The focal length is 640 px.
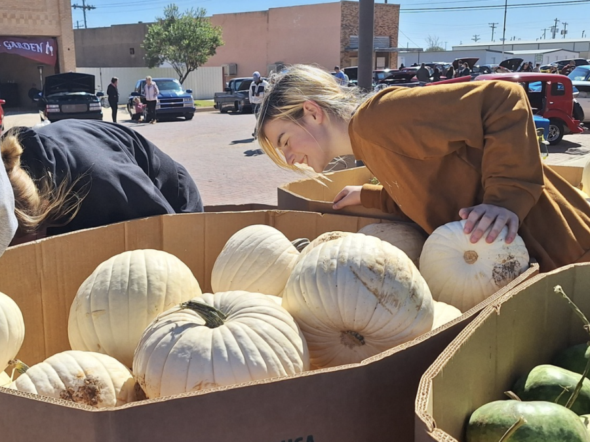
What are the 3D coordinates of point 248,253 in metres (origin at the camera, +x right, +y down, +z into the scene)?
(-0.17, 0.12, 2.38)

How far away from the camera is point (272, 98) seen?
2.96 meters

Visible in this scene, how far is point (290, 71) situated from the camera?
3.11 meters

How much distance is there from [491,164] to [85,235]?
163 cm

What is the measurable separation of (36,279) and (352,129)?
4.46 ft

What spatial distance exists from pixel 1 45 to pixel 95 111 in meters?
13.7

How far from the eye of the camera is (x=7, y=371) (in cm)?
218

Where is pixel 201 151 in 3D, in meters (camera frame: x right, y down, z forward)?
(-2.37, -1.77, 16.40)

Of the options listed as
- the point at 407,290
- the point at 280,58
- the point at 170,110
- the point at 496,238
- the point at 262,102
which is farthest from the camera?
the point at 280,58

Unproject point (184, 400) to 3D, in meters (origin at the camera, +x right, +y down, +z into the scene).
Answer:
(-0.21, 0.34, 1.23)

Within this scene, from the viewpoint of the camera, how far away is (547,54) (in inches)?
2844

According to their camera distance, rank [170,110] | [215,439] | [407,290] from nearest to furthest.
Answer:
[215,439] < [407,290] < [170,110]

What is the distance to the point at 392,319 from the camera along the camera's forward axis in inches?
70.8

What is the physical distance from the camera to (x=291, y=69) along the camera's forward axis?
3146 mm

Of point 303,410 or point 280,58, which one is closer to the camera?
point 303,410

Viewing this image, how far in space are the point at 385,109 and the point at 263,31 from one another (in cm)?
5326

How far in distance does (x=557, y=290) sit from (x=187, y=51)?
49.2 metres

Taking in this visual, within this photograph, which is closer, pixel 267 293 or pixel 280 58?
pixel 267 293

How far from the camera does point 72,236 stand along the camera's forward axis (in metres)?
2.59

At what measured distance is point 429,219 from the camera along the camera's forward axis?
2.60 metres

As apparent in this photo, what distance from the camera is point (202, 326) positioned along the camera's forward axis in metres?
1.72

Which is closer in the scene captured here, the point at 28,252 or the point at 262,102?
the point at 28,252

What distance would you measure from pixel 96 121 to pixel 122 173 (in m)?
0.80
